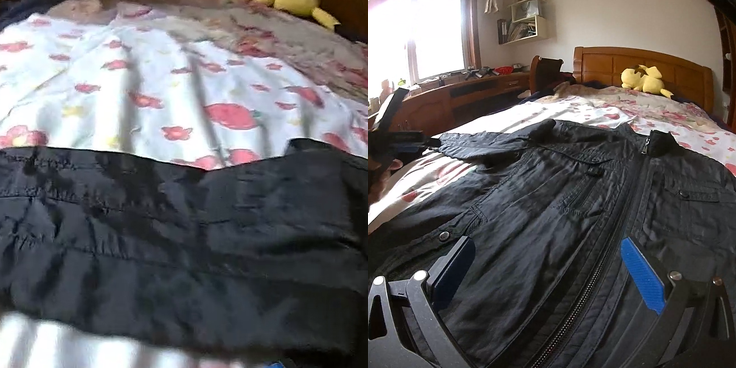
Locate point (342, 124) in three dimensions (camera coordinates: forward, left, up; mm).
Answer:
(511, -230, 93)

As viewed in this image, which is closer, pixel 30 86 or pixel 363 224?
pixel 363 224

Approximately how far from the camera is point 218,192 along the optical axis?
10.50 inches

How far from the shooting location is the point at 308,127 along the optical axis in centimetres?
45.0

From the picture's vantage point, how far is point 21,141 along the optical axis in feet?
0.889

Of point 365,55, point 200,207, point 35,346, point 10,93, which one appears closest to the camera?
point 35,346

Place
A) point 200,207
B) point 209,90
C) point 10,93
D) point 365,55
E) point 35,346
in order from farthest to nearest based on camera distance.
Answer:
point 365,55 > point 209,90 > point 10,93 > point 200,207 > point 35,346

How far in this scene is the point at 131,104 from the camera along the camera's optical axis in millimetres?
375

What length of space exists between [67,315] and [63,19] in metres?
0.709

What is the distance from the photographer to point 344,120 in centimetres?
52.6

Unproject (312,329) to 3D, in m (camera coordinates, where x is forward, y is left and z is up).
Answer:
(0.166, -0.064, -0.066)

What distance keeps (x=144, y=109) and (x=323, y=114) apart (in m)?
0.281

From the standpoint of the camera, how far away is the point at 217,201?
0.845 feet

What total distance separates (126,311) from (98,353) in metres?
0.023

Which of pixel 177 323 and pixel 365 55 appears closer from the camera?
pixel 177 323

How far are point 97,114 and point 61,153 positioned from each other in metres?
0.090

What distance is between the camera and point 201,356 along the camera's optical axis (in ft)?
0.513

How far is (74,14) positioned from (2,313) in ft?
2.520

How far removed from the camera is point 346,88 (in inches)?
31.26

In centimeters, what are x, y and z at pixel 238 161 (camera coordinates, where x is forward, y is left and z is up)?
(32.1, -4.7, 2.0)

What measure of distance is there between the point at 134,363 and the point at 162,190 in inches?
5.12

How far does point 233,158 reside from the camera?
1.061ft

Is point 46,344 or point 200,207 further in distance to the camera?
point 200,207
